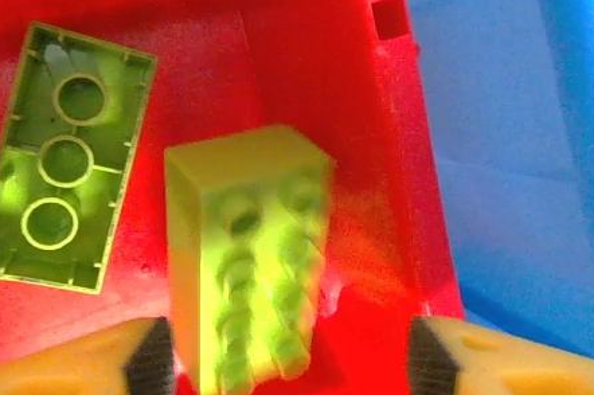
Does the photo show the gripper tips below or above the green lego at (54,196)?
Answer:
below
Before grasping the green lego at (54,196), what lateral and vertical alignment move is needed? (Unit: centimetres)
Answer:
5.8cm left; 0.5cm up
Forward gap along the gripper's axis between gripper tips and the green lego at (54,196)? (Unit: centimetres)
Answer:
4.1cm
